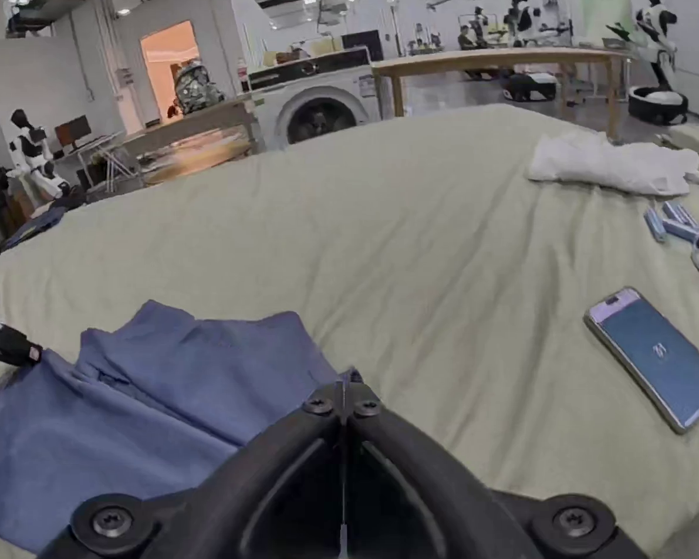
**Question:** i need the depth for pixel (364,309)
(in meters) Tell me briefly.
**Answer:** Estimated at 0.35 m.

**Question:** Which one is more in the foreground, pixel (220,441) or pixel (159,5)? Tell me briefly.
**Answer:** Going with pixel (220,441).

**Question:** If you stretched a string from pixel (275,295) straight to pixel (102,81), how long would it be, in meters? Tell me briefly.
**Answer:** ~6.71 m

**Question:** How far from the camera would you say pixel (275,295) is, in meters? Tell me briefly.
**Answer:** About 0.40 m.

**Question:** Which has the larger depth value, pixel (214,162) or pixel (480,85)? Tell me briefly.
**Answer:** Farther: pixel (480,85)

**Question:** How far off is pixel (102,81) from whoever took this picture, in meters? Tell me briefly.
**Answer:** Looks like 4.15 m.

